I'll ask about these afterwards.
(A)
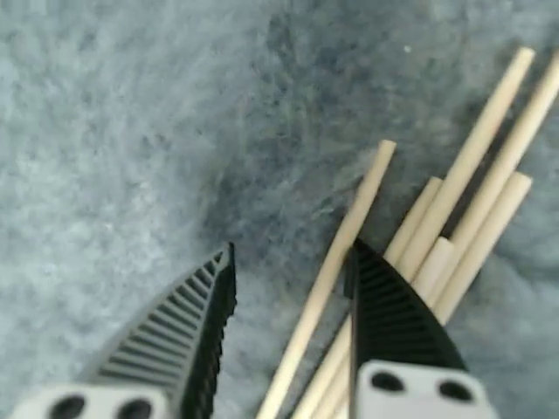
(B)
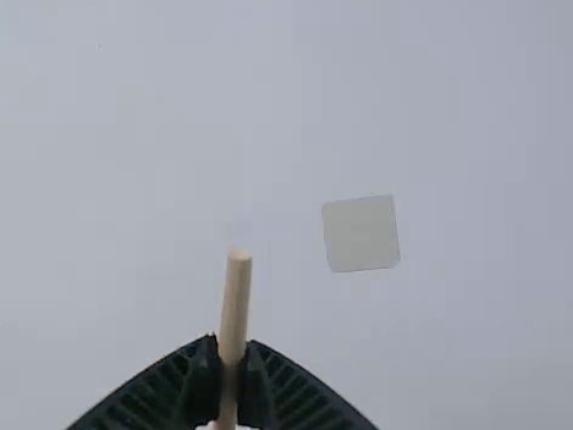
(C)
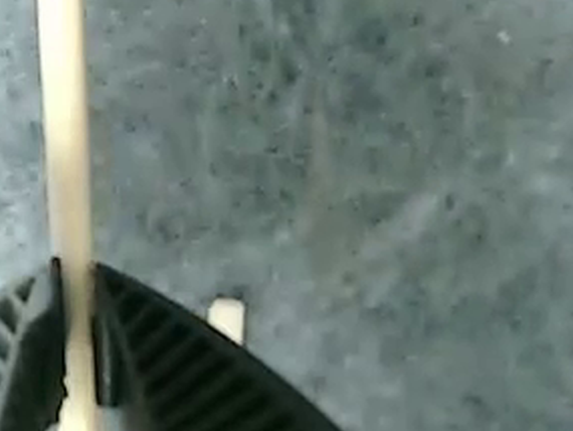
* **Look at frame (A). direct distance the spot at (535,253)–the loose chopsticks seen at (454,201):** 0.030 m
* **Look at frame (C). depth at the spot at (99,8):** 0.146 m
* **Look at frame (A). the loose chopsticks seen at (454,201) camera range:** 0.113 m
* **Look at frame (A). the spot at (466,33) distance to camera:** 0.105 m
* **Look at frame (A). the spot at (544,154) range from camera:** 0.108 m
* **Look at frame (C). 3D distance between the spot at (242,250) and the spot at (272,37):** 0.035 m
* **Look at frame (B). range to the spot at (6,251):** 0.474 m
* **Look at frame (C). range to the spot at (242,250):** 0.151 m
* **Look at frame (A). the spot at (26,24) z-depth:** 0.115 m
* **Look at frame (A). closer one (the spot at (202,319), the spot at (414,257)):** The spot at (202,319)
